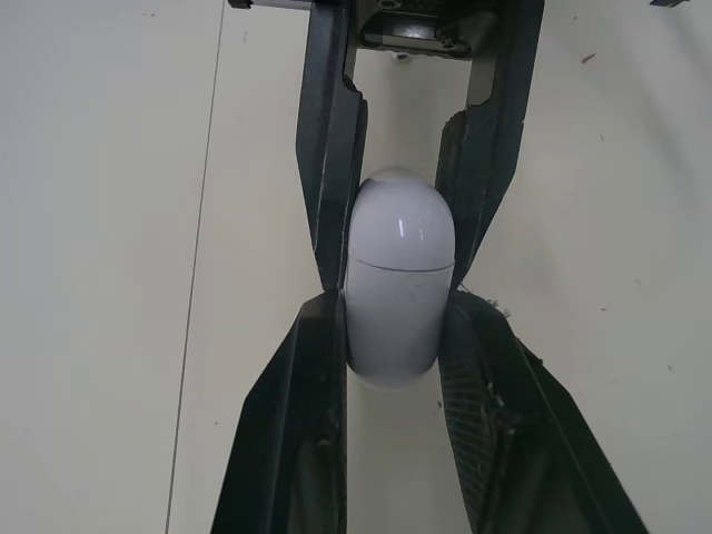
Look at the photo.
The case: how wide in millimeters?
20
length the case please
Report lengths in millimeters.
41
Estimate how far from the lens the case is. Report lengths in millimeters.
79
